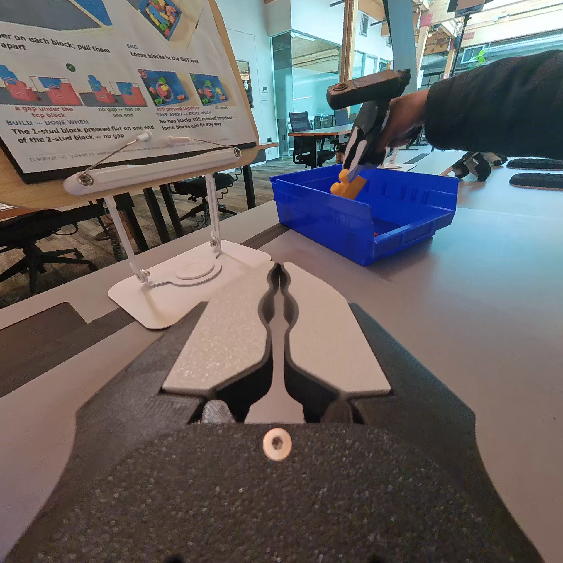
- the grey table at column 472, row 304 depth (from camera): 11 inches
- distance camera to the dark sleeve at column 502, row 103: 13 inches
- distance from camera to the white stand at column 170, row 274: 15 inches
- the orange block at column 347, row 187 to the blue bin at column 329, row 225 depth separation: 5 inches
- proximity winner the spot at pixel column 380, row 229 vs the spot at pixel column 56, row 199: the spot at pixel column 56, row 199
